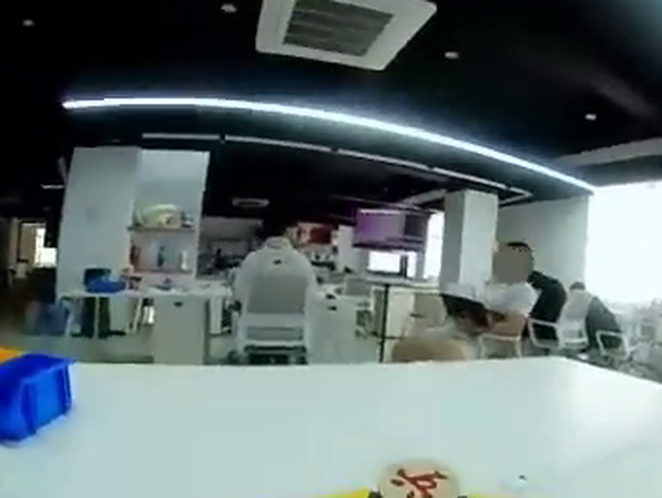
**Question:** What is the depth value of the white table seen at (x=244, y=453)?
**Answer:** 17.2 inches

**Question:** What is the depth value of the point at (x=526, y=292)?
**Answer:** 90.0 inches

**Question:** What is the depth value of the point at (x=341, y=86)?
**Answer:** 133.7 inches

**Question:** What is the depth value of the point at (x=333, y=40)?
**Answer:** 93.2 inches

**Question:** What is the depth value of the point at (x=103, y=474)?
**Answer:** 13.3 inches

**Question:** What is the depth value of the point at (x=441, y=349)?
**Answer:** 88.4 inches

